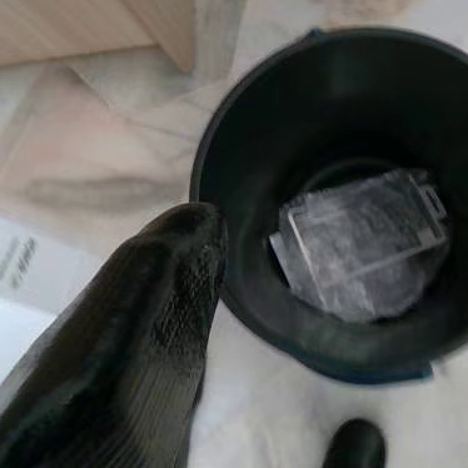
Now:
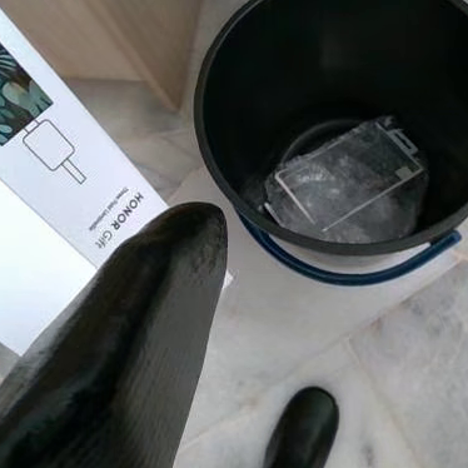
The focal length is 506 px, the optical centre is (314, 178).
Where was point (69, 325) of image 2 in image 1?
on the gripper
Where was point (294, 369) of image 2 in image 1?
hidden
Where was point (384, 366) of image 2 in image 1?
hidden
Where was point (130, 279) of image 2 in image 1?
on the gripper
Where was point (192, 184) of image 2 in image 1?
hidden
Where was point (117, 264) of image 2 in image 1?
on the gripper
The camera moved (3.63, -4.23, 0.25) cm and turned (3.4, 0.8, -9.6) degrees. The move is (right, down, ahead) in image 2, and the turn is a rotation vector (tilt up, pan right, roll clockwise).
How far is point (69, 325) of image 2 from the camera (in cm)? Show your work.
Match in image 1: it moves with the camera, so can't triangulate
Estimated depth ≈ 6.2 cm
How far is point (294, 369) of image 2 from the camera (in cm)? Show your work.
Match in image 1: hidden, so can't triangulate
Estimated depth ≈ 63.8 cm
